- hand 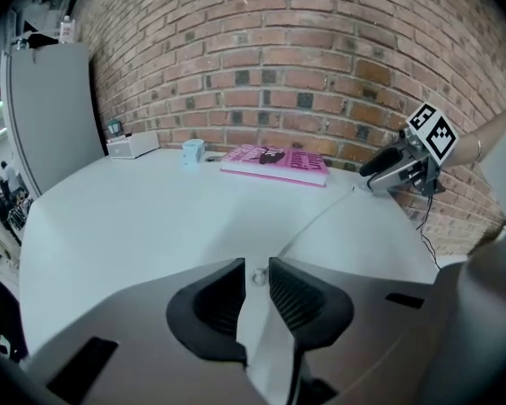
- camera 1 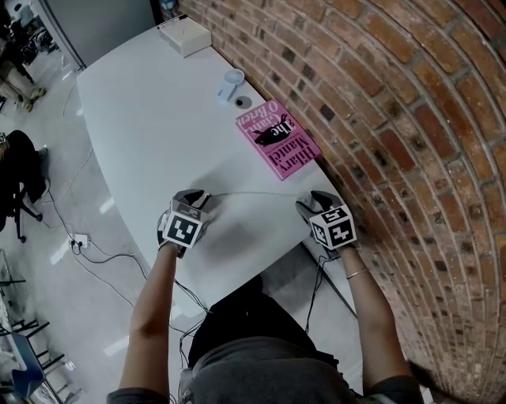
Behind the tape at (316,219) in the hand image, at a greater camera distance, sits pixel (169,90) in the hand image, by 162 mm.
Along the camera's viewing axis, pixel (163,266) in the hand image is 127 mm out.
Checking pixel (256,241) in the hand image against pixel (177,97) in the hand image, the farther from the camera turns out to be pixel (177,97) in the hand image.
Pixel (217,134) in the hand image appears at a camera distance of 414 mm.
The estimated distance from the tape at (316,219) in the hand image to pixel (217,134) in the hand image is 402 mm.
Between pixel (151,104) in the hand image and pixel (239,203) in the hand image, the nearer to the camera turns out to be pixel (239,203) in the hand image.
